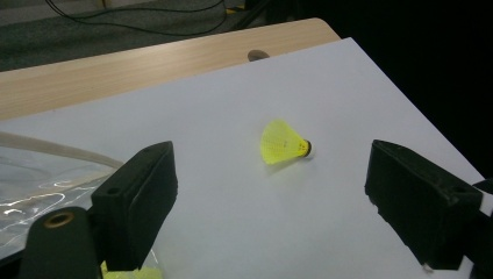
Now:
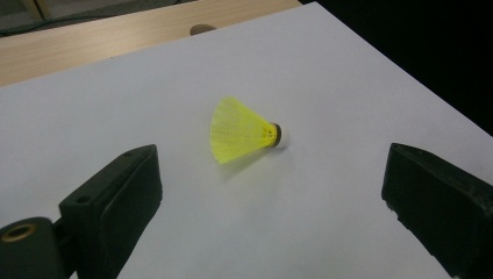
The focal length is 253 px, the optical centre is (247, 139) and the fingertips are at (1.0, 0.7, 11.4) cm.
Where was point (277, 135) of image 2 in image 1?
[308, 149]
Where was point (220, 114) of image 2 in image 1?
[269, 129]
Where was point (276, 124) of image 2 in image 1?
[308, 141]
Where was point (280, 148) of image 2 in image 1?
[309, 158]
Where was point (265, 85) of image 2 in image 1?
[303, 109]
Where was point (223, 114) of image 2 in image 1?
[272, 129]
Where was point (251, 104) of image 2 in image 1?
[291, 122]
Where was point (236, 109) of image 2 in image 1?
[281, 127]
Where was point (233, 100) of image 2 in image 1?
[279, 120]
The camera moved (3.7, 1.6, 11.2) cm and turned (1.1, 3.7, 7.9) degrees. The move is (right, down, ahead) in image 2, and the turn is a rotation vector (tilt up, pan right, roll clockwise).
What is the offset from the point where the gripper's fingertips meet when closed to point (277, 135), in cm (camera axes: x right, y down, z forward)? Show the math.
In image 1: (308, 149)
Lens distortion: small, but the parallax is too slight for a reliable depth
Depth by eye ≈ 26.4 cm
Right of the camera = (x - centre x) · depth / focal length = (277 - 247) · 26.4 / 253 = 3.1 cm
Down from the camera = (y - centre y) · depth / focal length = (135 - 139) · 26.4 / 253 = -0.4 cm
From the fingertips = (right, down, depth) - fingertips = (3.1, -0.4, 26.4) - (1.0, 0.7, 11.4) = (2.1, -1.1, 15.0) cm
Between the fingers? no
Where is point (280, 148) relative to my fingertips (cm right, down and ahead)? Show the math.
In image 1: (309, 158)
Lens distortion: small, but the parallax is too slight for a reliable depth
Depth by eye ≈ 28.7 cm
Right of the camera = (x - centre x) · depth / focal length = (280 - 247) · 28.7 / 253 = 3.7 cm
Down from the camera = (y - centre y) · depth / focal length = (148 - 139) · 28.7 / 253 = 1.0 cm
From the fingertips = (right, down, depth) - fingertips = (3.7, 1.0, 28.7) - (1.0, 0.7, 11.4) = (2.7, 0.3, 17.3) cm
Between the fingers? no
